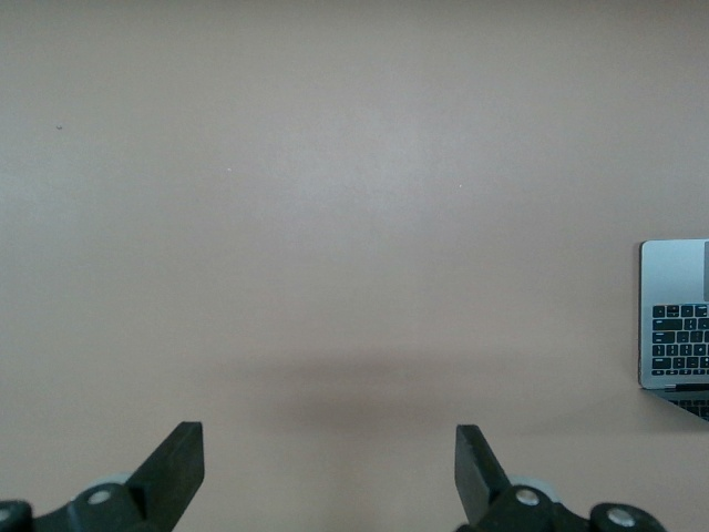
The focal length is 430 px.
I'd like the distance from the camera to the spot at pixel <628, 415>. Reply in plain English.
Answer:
The spot at pixel <628, 415> has a depth from the camera of 611 mm.
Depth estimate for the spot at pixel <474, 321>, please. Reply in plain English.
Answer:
The spot at pixel <474, 321> appears at a camera distance of 611 mm.
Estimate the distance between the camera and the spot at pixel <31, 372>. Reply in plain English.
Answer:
The camera sees the spot at pixel <31, 372> at a depth of 638 mm.
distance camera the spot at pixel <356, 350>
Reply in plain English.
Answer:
Measured from the camera, the spot at pixel <356, 350> is 619 mm away.
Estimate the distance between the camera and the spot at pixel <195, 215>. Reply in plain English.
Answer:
From where the picture was taken, the spot at pixel <195, 215> is about 616 mm away.
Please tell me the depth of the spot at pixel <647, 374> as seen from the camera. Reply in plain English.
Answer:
The distance from the camera to the spot at pixel <647, 374> is 603 mm.
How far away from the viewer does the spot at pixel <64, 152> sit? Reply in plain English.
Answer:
In camera coordinates, the spot at pixel <64, 152> has a depth of 617 mm.
